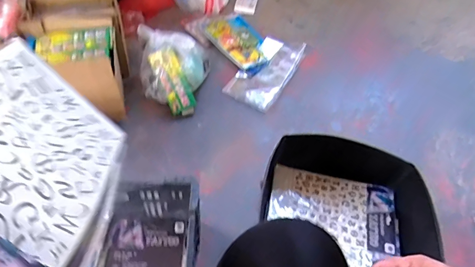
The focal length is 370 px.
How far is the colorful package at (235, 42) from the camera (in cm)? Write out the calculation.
Opposite edges: (216, 18), (262, 64)
True span ≈ 22.7 cm
Span in the image = sqrt((262 - 216)^2 + (64 - 18)^2) = 65 px
Depth = focal length * true span / span in the image = 370 * 22.7 / 65 = 129.2 cm
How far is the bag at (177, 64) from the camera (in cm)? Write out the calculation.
Opposite edges: (174, 31), (174, 115)
True span ≈ 24.2 cm
Span in the image = 115 - 31 = 84 px
Depth = focal length * true span / span in the image = 370 * 24.2 / 84 = 106.6 cm
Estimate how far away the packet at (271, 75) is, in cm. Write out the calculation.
Opposite edges: (304, 43), (248, 105)
True span ≈ 26.8 cm
Span in the image = sqrt((304 - 248)^2 + (105 - 43)^2) = 84 px
Depth = focal length * true span / span in the image = 370 * 26.8 / 84 = 118.0 cm
